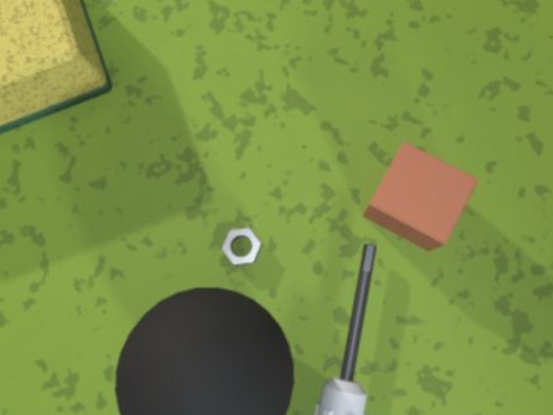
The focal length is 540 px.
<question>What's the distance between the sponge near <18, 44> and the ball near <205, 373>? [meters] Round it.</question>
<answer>0.13</answer>
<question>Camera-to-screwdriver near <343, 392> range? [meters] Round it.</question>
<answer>0.18</answer>
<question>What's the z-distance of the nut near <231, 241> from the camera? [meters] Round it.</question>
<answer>0.20</answer>
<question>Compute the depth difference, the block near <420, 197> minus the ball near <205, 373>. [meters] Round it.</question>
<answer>0.03</answer>
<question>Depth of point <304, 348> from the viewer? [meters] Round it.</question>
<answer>0.20</answer>
